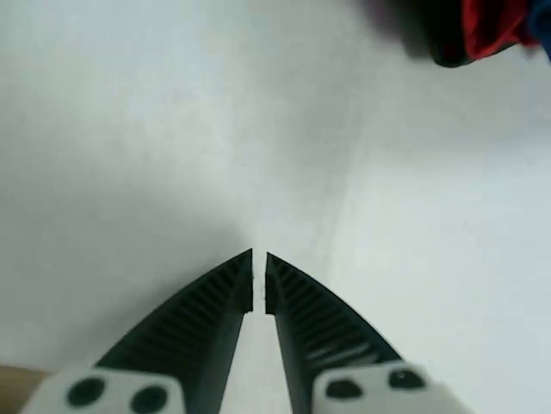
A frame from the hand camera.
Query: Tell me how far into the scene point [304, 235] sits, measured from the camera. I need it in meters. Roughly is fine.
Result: 0.14 m
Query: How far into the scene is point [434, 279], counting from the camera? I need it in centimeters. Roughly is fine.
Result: 15 cm
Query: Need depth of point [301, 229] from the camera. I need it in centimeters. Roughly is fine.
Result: 14 cm
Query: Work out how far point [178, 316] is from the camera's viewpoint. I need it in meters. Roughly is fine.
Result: 0.10 m
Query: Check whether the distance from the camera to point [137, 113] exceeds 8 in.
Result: No
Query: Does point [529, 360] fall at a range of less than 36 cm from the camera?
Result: Yes
